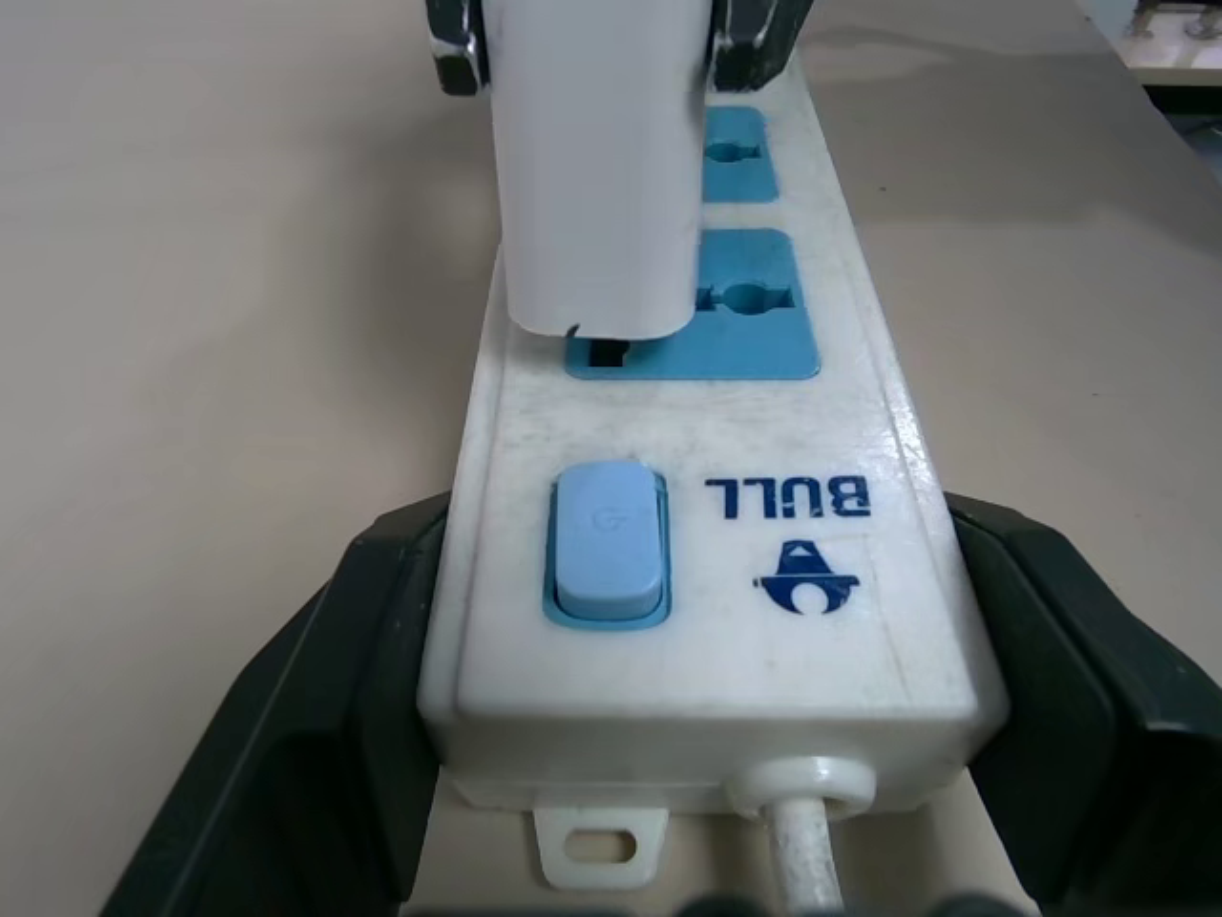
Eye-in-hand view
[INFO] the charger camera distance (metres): 0.074
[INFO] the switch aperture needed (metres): 0.011
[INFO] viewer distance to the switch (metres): 0.077
